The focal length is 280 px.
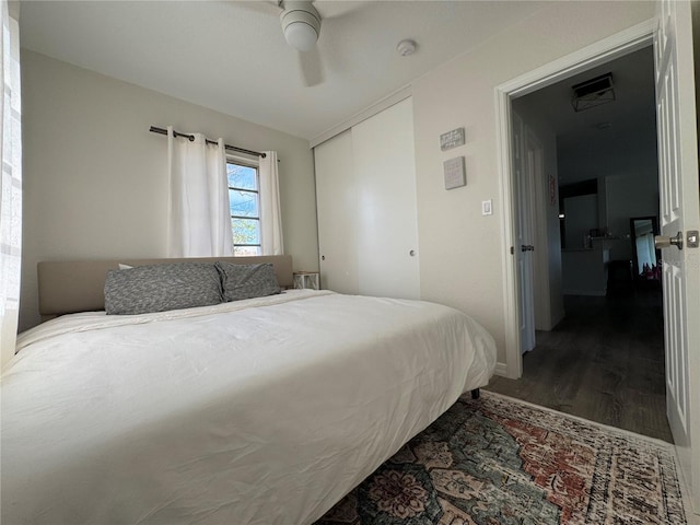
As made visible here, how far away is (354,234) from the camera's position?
3367 millimetres

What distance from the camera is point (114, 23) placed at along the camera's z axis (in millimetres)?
1858

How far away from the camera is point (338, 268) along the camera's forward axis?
3.61 meters

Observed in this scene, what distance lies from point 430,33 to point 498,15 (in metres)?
0.44

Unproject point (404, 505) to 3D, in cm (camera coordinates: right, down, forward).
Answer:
(20, 92, 106)

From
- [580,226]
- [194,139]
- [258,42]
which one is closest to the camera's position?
[258,42]

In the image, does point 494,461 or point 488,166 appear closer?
point 494,461

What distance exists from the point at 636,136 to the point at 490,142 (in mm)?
3932

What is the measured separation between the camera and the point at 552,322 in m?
3.38

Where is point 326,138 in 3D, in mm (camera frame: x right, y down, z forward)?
(-299, -1579, 3564)

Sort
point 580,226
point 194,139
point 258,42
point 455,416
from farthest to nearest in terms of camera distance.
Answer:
point 580,226 → point 194,139 → point 258,42 → point 455,416

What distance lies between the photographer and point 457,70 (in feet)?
7.54

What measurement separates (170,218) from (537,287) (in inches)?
157

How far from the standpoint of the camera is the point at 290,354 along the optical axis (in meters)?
0.94

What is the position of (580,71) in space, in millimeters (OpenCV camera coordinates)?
(1498, -1242, 1823)

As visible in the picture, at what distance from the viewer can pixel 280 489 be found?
729mm

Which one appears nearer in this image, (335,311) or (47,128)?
(335,311)

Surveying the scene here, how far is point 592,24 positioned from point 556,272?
9.35 ft

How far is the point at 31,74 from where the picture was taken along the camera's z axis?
2.06 m

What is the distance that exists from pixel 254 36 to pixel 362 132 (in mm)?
1430

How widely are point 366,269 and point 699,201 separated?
2.53m

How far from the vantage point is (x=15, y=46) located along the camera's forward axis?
4.48 ft

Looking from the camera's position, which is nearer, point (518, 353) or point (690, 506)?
point (690, 506)
